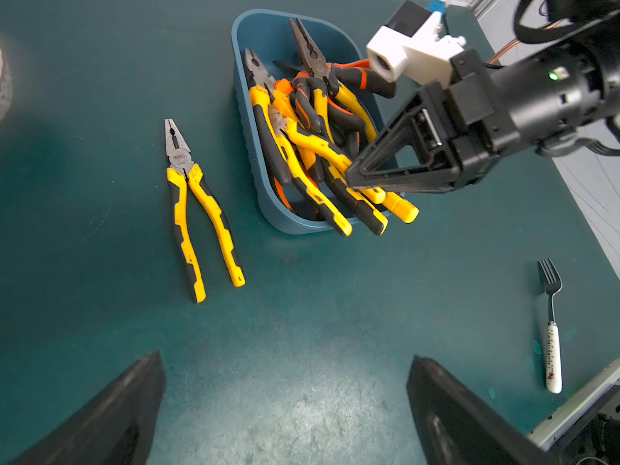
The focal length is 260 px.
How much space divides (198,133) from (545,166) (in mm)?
651

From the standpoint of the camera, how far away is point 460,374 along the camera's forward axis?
0.332 m

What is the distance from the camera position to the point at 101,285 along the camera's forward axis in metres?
0.207

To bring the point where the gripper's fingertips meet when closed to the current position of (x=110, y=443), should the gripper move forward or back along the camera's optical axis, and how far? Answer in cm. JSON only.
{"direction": "back", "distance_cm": 2.9}

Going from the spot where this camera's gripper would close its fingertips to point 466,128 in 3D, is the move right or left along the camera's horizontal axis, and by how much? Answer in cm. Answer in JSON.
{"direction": "right", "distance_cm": 10.8}

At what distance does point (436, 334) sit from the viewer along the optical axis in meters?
0.334

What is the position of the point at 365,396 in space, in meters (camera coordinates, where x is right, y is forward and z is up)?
(0.055, 0.277, -0.157)

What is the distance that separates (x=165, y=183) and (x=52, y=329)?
0.144 meters

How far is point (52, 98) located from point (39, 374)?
0.232 metres

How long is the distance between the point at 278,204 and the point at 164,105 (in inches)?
7.07

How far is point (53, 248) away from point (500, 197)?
59.8cm

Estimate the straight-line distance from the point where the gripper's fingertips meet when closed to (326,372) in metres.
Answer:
0.191

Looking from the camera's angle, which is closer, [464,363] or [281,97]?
[281,97]

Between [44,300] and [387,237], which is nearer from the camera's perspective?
[44,300]

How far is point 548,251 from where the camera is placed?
47.5 centimetres

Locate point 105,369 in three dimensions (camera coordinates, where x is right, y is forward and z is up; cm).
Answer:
(-16.2, 19.5, -10.2)

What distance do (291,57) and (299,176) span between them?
196mm

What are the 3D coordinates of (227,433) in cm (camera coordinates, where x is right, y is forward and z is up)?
(-7.0, 21.8, -15.8)

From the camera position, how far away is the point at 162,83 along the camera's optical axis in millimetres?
278

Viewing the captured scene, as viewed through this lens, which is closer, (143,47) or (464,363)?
(143,47)

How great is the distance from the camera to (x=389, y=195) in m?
0.255

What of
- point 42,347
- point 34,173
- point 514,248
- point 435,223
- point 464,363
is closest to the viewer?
point 42,347

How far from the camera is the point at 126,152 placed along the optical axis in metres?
0.243

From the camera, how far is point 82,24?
0.258 meters

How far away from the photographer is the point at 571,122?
0.165 m

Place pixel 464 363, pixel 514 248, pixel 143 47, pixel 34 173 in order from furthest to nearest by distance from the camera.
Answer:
pixel 514 248 → pixel 464 363 → pixel 143 47 → pixel 34 173

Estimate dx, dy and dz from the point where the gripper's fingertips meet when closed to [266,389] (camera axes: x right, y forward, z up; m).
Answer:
(-0.032, 0.144, -0.086)
